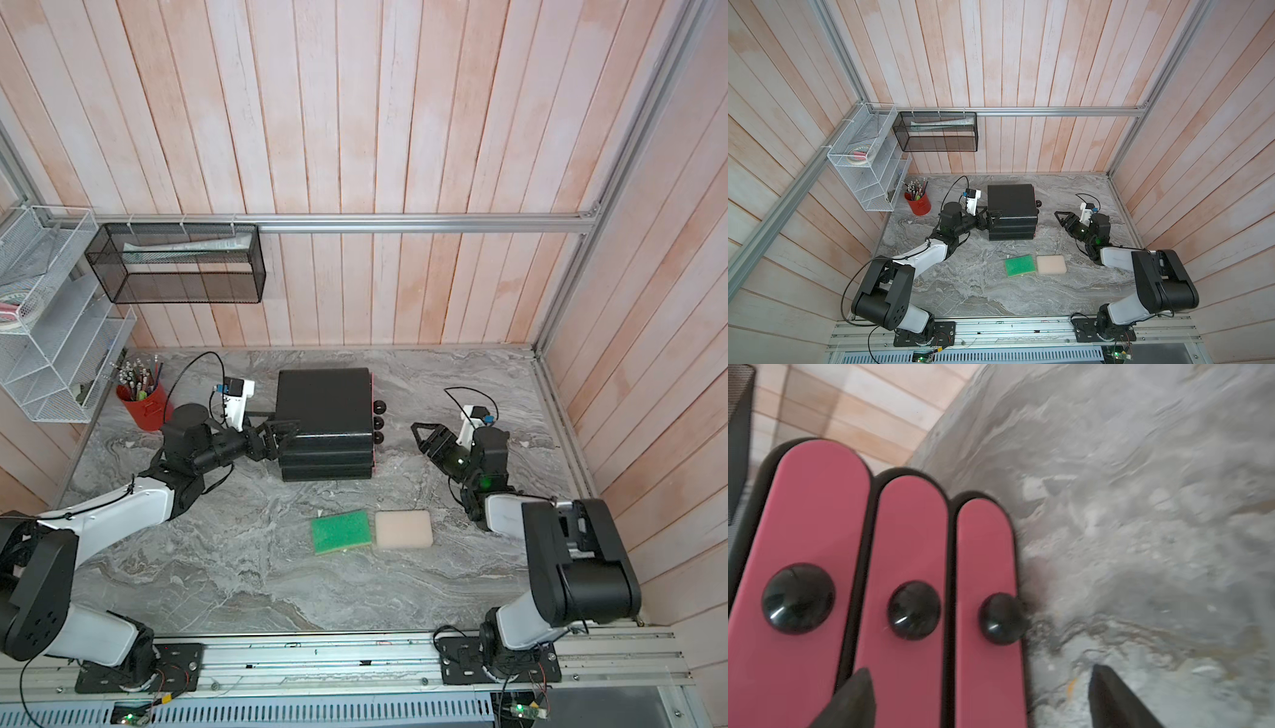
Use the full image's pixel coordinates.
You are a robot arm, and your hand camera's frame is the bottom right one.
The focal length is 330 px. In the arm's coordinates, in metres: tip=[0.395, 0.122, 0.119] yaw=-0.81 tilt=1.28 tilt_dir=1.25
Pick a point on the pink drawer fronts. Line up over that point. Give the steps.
Pink drawer fronts: at (911, 567)
Going straight down, the gripper lands at: (1191, 696)
Offset right in the picture ≈ -0.096 m
Offset up in the picture ≈ 0.066 m
Picture right, in the arm's axes = (cos(yaw), sin(yaw)) = (cos(-0.81), sin(-0.81)) = (0.689, -0.724)
Picture up, in the arm's axes = (-sin(yaw), cos(yaw)) = (0.724, 0.689)
Move = offset right × picture right + offset up × picture up = -0.096 × (0.689, -0.724) + 0.066 × (0.724, 0.689) = (-0.018, 0.115) m
Goal = tip + move = (0.395, 0.122) + (-0.018, 0.115) = (0.377, 0.237) m
Distance to move = √((-0.018)² + 0.115²) = 0.116 m
Lined up before moving (within 0.02 m)? 0.116 ≥ 0.02, so no
